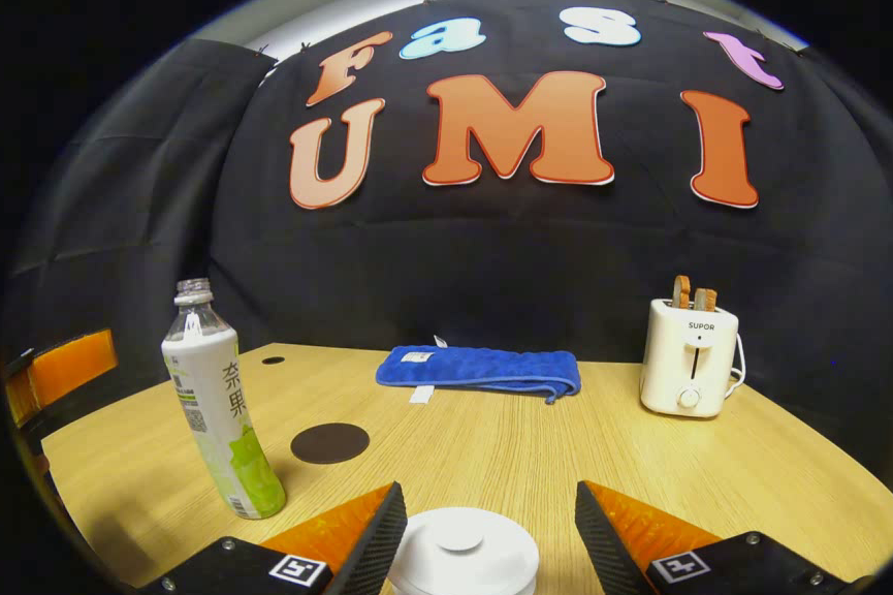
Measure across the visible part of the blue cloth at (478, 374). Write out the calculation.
True size ≈ 34.5 cm
Endpoints: (377, 370), (579, 378)
Apparent size = √((579 - 377)² + (378 - 370)²) = 202 px
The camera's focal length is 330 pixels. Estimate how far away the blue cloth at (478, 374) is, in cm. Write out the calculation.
Distance from the camera = focal length × true size / apparent size = 330 × 34.5 / 202 = 56.4 cm
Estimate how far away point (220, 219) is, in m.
0.72
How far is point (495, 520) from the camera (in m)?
0.15
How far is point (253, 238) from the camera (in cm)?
71.8
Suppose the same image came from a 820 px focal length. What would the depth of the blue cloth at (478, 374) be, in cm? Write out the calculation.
Distance from the camera = focal length × true size / apparent size = 820 × 34.5 / 202 = 140.0 cm
